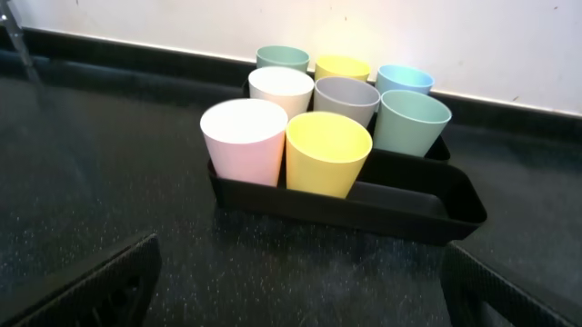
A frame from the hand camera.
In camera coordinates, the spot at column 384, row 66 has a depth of 41.0 cm.
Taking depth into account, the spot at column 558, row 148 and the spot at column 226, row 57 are 54.9 cm apart.
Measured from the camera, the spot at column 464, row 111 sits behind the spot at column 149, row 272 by 37.0 cm.
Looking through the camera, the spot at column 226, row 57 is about 50.3 cm away.
